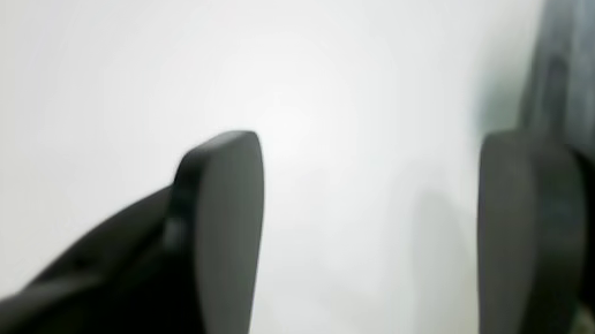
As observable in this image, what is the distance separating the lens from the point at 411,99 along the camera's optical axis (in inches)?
7.05

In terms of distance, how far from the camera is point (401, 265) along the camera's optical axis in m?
0.189

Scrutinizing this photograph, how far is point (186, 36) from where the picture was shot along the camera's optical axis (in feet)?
0.679

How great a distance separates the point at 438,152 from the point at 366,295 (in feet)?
0.170

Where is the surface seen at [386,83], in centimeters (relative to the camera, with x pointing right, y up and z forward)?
(2.7, 2.4, 18.1)

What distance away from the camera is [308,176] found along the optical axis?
198 mm

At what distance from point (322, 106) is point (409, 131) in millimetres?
28

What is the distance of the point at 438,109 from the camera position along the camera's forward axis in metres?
0.176

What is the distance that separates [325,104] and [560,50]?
70mm

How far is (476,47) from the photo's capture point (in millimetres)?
169

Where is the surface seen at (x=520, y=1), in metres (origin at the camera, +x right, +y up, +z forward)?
(0.060, 0.044, 0.162)

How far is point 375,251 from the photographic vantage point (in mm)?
192

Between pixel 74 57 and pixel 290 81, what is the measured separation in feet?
0.259

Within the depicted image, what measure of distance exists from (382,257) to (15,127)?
0.463 ft

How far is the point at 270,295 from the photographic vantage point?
212mm

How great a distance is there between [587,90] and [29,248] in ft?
0.667

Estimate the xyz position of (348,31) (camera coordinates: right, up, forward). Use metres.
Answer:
(0.016, 0.039, 0.184)

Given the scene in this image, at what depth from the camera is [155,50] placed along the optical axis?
8.36 inches
